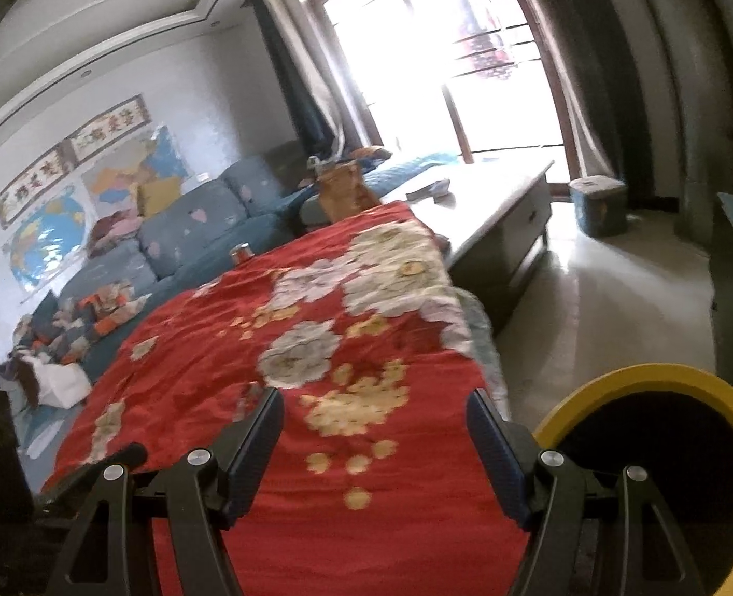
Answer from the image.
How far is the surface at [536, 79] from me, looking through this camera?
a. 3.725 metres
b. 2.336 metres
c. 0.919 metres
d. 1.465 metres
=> d
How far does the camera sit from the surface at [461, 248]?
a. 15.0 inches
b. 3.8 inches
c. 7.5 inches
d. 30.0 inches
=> d
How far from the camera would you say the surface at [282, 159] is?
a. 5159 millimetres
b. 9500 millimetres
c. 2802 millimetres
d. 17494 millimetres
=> c
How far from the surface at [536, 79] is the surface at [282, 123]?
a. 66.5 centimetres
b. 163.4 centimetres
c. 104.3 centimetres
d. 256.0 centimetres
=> d
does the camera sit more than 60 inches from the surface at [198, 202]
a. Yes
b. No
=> a
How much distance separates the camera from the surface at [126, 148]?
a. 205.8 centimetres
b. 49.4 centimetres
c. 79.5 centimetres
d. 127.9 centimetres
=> a
